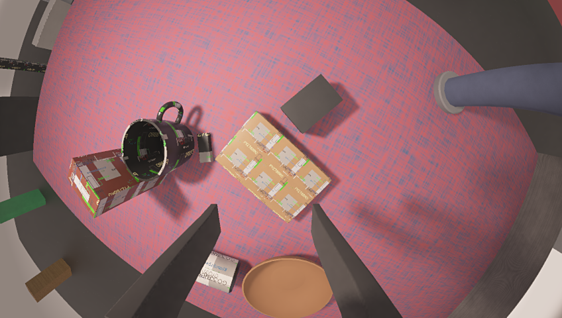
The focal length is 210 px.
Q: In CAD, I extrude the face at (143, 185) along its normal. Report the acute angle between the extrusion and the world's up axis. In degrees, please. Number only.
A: 90
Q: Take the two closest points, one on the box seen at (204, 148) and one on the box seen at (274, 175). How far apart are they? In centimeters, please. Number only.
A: 1.7
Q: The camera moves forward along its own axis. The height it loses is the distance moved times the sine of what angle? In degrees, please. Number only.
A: 80
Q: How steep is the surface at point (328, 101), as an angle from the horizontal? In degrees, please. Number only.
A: 0
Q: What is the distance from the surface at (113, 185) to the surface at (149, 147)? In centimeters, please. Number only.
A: 12.2
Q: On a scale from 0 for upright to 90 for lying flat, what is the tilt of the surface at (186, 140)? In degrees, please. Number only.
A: 5
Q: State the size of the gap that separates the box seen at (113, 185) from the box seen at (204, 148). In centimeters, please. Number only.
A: 7.9
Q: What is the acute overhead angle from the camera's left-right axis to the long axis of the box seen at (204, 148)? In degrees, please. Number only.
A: 86
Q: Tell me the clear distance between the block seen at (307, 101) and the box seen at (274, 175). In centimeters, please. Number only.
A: 2.2
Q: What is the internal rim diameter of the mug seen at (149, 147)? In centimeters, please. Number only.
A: 8.8
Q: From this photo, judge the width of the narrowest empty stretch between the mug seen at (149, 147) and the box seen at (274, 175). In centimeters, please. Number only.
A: 5.3
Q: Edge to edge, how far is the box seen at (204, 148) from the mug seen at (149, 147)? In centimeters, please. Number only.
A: 1.1
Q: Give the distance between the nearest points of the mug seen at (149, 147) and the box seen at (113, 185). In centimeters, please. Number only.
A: 0.5
